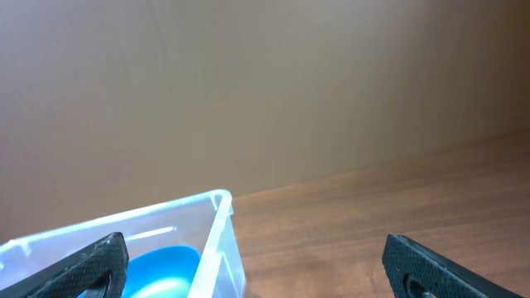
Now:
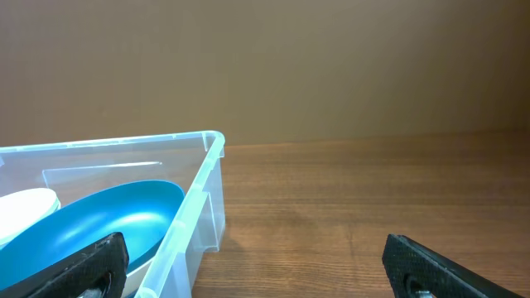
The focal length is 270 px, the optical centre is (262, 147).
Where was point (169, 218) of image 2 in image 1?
[188, 284]
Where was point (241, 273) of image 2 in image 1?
out of view
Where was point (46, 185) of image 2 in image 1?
hidden
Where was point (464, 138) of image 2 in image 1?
[468, 150]
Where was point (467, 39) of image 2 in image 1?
[444, 59]
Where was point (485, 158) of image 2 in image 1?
[494, 167]
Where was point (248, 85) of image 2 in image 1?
[249, 136]
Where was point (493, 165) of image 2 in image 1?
[503, 174]
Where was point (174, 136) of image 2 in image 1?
[184, 201]
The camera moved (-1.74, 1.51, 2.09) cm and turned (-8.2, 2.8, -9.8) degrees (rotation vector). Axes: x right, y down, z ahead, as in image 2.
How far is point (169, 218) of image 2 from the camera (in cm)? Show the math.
Same point in image 1: (188, 284)
Lens distortion: small
Corrected for the turn = (188, 284) rotated by (8.2, -2.8, 9.8) degrees = (160, 226)
Shift in x = 160 - 169 = -9 px, too small to triangulate
Depth by eye ≈ 35.0 cm
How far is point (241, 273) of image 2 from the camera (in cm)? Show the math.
Same point in image 1: out of view, so can't triangulate
Depth by eye ≈ 31.4 cm
